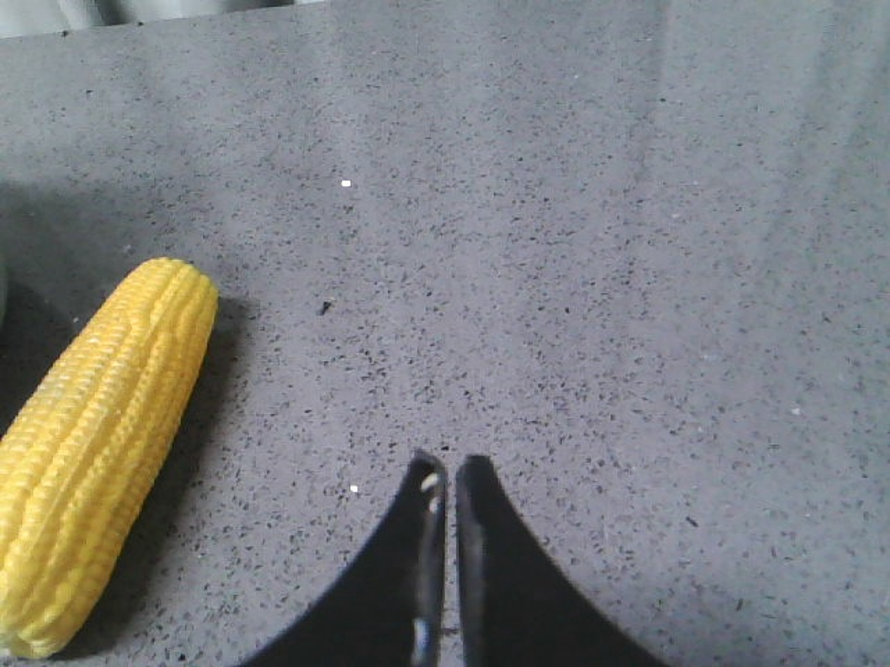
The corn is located 16.0 centimeters from the end effector's fingertips.
